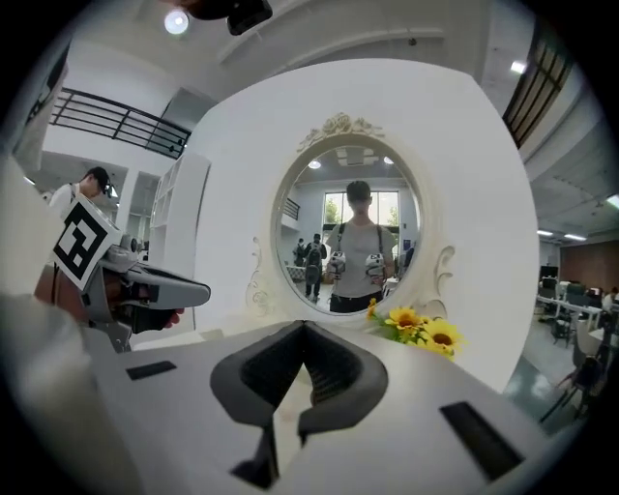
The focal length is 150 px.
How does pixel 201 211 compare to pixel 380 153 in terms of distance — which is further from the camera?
pixel 201 211

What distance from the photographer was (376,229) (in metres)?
0.383

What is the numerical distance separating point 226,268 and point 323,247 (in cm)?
61.2

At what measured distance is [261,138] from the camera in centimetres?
71.7

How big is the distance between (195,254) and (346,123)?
1321mm

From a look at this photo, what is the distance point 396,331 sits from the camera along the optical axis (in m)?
0.252

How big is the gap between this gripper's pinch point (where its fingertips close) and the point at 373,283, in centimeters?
33.0

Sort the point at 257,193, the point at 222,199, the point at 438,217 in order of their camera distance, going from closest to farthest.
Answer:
the point at 438,217, the point at 257,193, the point at 222,199

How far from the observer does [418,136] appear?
303 millimetres

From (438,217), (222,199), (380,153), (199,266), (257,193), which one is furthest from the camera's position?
(199,266)

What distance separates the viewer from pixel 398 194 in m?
0.354

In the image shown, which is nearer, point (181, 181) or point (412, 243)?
point (412, 243)

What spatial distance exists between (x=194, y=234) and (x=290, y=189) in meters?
1.034

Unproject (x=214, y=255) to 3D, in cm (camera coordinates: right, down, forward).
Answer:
(-60.7, 3.5, 86.7)

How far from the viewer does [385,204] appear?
373mm

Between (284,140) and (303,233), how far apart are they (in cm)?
48.1

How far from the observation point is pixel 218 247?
33.34 inches

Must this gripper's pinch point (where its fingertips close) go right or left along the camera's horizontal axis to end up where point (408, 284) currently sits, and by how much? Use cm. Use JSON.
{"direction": "right", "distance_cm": 24.9}

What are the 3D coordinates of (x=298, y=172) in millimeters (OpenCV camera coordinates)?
(-31, -292, 508)

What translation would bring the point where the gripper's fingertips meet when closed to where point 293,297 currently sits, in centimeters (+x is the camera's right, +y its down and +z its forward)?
(-3.5, 9.8, 35.0)

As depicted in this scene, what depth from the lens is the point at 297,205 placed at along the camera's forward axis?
1.687ft

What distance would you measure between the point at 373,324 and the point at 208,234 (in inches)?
43.65

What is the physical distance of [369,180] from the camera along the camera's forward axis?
0.397 m

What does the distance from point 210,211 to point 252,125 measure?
69.1cm

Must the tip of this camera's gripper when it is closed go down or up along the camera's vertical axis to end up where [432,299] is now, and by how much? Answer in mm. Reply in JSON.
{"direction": "down", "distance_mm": 62}

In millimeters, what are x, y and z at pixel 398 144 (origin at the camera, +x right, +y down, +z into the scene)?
(263, -302, 322)

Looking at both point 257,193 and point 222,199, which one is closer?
point 257,193
